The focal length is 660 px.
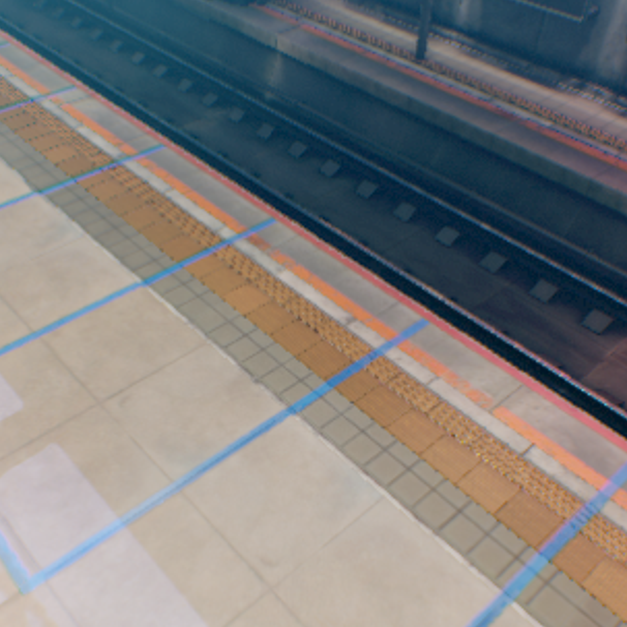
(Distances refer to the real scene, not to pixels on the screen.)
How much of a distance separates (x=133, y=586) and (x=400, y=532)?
258 centimetres

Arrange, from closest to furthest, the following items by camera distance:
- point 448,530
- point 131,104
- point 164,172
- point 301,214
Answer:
1. point 448,530
2. point 164,172
3. point 301,214
4. point 131,104

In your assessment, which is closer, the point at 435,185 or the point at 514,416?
the point at 514,416

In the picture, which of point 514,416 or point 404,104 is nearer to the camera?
point 514,416

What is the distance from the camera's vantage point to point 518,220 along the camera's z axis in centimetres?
1221

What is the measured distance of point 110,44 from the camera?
18.5 metres

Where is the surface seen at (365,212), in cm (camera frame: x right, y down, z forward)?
(97, -180, 1279)

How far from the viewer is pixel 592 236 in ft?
37.9

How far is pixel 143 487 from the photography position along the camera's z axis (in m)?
6.62

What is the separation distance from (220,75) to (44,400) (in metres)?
12.0

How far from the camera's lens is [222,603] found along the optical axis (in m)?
5.68

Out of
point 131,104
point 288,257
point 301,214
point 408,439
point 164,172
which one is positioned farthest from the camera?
point 131,104

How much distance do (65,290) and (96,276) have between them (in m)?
0.47

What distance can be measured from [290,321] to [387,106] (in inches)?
285

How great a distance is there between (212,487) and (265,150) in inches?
369

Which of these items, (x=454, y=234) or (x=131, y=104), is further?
(x=131, y=104)

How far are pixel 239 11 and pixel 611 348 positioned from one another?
471 inches

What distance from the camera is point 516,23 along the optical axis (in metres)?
14.4

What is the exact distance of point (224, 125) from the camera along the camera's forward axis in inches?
602

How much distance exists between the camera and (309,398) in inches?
300

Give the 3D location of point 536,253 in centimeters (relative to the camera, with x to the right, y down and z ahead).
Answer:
(371, -92, 1126)

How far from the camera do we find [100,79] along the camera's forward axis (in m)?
16.9

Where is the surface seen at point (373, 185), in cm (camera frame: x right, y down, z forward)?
(115, -236, 1319)
